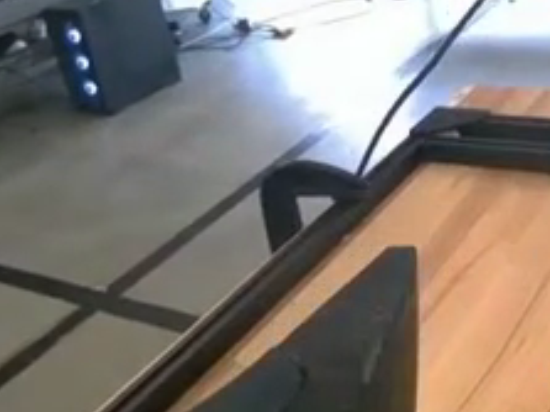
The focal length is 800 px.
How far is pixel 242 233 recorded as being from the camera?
258.9cm

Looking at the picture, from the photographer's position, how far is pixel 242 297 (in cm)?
59.2

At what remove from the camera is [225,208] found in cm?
276.5

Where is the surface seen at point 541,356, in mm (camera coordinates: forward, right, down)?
(476, 162, 93)

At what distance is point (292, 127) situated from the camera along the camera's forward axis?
3269 mm

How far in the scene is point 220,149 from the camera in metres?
3.221

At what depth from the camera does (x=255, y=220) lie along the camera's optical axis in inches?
103.82

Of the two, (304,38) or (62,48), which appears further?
(304,38)

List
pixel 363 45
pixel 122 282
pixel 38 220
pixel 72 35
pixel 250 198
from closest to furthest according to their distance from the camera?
pixel 122 282, pixel 250 198, pixel 38 220, pixel 72 35, pixel 363 45

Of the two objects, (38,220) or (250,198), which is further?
(38,220)

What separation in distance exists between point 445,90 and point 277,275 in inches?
105.74

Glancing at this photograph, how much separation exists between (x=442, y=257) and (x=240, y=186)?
7.538 feet

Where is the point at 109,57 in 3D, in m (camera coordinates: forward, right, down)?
(3.777, -0.729, -0.674)

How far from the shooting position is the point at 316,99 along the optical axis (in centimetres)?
349.7

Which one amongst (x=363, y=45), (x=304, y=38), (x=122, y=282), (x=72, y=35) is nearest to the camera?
(x=122, y=282)

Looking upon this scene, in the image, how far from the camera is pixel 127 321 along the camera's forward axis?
2.302 m

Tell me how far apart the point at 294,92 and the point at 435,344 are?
3165 millimetres

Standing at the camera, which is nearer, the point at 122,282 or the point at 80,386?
the point at 80,386

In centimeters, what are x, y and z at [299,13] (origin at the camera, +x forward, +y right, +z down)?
(476.6, 15.0, -114.8)

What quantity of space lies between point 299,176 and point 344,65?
3.224 m

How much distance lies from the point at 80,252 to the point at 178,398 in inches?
89.08

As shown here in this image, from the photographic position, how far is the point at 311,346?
76 millimetres

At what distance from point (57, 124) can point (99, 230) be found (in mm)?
1223
